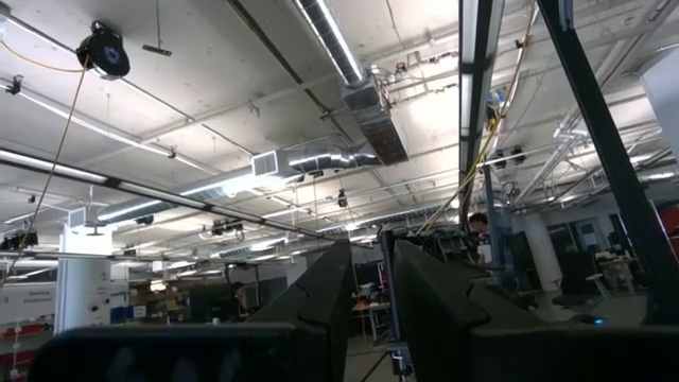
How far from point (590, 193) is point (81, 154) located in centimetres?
576.9

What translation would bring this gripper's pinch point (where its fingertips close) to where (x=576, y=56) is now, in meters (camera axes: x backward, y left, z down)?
(-0.697, -0.545, -0.346)

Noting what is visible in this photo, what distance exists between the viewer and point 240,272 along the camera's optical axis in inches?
188.47

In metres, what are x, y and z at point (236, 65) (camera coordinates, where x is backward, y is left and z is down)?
(-2.506, 0.780, -0.945)

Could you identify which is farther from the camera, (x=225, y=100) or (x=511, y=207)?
(x=511, y=207)

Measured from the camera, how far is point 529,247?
4.227 meters

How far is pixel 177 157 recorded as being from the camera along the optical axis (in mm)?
3529

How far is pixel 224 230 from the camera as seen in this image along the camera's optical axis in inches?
196.49

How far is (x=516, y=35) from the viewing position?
249.1 cm

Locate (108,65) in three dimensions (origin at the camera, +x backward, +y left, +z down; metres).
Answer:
(-2.107, 1.448, -0.800)

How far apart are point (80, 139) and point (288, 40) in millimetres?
2194

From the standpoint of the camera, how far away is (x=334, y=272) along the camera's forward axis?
3.22 inches

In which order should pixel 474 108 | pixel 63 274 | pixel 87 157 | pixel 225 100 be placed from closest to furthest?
1. pixel 474 108
2. pixel 225 100
3. pixel 87 157
4. pixel 63 274

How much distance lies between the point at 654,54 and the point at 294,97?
3050 mm

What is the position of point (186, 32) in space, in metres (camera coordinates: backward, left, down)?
(-2.190, 1.005, -1.041)

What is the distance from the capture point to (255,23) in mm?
2194

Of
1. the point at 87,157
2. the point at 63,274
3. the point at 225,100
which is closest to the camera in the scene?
the point at 225,100

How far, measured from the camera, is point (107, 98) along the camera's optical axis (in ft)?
8.696

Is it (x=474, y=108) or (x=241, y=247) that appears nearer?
(x=474, y=108)

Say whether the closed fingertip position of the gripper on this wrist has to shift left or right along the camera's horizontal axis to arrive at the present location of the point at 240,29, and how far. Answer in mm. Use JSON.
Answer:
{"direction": "left", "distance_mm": 675}

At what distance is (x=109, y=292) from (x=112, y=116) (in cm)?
301.2

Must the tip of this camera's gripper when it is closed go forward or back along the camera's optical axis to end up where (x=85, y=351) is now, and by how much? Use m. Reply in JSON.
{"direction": "back", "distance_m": 0.074}

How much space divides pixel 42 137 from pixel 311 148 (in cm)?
233.9

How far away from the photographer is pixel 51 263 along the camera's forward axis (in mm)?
4460

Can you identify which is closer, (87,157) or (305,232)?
(87,157)

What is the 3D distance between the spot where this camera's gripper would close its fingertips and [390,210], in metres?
5.139

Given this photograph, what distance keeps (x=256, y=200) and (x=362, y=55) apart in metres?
2.773
